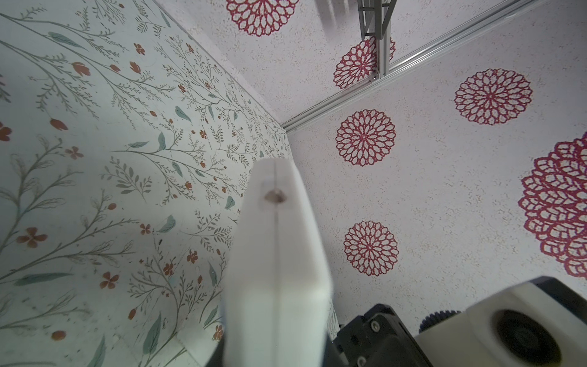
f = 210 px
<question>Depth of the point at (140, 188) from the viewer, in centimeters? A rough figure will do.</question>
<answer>24 centimeters, roughly.</answer>
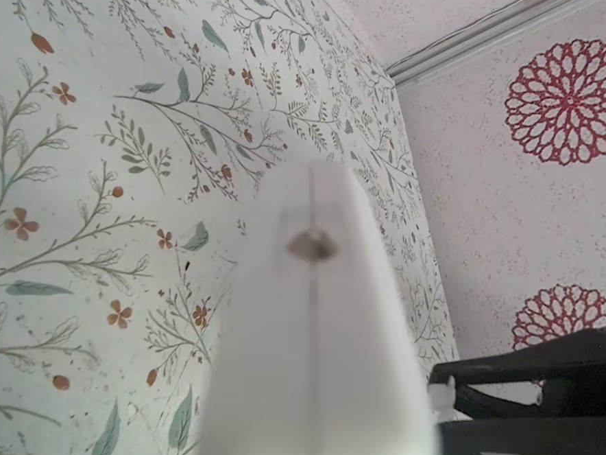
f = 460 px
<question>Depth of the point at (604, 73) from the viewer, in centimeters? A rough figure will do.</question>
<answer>74 centimeters, roughly.</answer>
